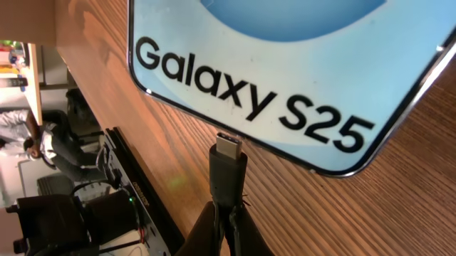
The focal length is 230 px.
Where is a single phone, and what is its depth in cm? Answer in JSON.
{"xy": [285, 65], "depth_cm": 5.0}
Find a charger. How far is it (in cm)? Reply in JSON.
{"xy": [228, 167], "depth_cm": 8.3}
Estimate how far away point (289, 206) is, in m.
0.187
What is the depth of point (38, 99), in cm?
172.7
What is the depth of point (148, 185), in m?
0.356
